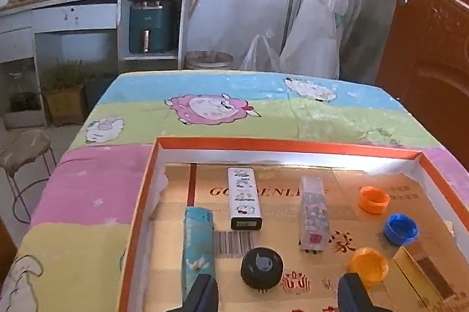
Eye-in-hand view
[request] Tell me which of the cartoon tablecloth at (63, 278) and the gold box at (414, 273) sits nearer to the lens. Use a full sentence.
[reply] The nearer to the camera, of the cartoon tablecloth at (63, 278) and the gold box at (414, 273), is the cartoon tablecloth.
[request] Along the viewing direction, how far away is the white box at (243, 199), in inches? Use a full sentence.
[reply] The camera is separated from the white box at (243, 199) by 10.6 in.
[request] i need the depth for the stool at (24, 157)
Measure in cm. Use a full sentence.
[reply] Measured from the camera, the stool at (24, 157) is 86.3 cm away.
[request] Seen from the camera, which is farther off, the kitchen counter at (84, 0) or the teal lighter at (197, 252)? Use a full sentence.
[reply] Between the kitchen counter at (84, 0) and the teal lighter at (197, 252), the greater distance from the camera belongs to the kitchen counter.
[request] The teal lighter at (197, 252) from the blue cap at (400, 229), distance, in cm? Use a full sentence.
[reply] As the crow flies, the teal lighter at (197, 252) to the blue cap at (400, 229) is 17.9 cm.
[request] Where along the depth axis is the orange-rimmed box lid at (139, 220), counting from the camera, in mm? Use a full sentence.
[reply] The orange-rimmed box lid at (139, 220) sits 225 mm from the camera.
